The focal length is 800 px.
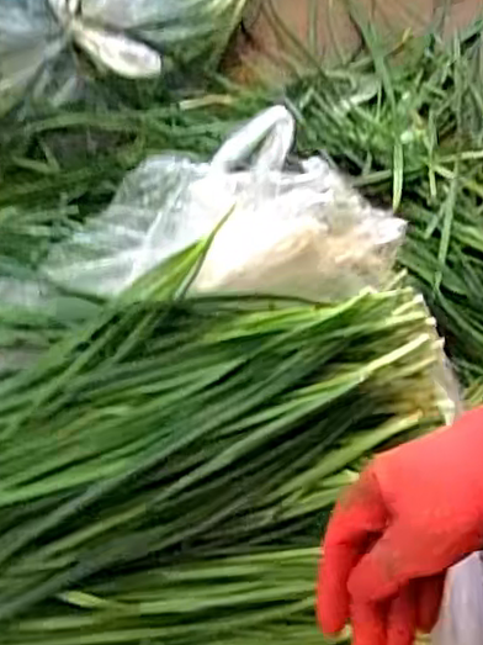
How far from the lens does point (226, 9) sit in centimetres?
85.5

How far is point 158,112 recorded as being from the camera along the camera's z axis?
0.793m

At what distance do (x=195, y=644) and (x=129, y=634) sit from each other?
43 mm

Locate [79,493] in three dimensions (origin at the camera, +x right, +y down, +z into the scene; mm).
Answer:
(-106, 111, 533)

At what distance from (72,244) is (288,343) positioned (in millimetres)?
207

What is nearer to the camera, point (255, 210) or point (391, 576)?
point (391, 576)

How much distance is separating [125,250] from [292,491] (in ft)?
0.713

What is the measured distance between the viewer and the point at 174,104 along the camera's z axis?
81.0 cm

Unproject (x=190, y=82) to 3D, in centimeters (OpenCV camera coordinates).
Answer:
(-5.4, -25.2, 82.4)

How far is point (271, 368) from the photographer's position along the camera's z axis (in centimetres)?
52.3

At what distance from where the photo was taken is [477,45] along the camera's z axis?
888 millimetres

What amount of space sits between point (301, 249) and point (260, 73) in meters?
0.385

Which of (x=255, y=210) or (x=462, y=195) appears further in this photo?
(x=462, y=195)

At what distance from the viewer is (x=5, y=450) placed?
554mm

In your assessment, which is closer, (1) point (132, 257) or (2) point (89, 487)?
(2) point (89, 487)

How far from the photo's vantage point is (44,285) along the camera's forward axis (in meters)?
0.596

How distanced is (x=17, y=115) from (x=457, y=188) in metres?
0.413

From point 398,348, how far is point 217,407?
123 millimetres

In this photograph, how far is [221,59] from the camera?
850mm

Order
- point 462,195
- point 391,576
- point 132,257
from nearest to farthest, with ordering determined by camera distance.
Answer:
point 391,576 < point 132,257 < point 462,195

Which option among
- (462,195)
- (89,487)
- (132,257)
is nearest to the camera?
(89,487)

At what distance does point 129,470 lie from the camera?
527 mm

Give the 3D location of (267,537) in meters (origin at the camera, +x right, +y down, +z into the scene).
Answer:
(0.017, 0.140, 0.543)
